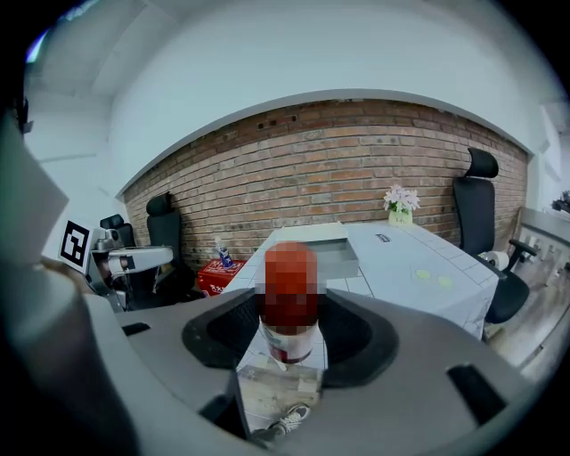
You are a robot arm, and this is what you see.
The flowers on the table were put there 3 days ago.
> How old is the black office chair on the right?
Can't tell from the photo.
> Where along the depth axis is the small bottle seen at (289,304), counting from the camera?
3.3 inches
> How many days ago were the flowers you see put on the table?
The flowers were put on the table 3 days ago.
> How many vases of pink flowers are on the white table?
Just one.
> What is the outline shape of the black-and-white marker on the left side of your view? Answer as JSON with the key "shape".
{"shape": "square"}
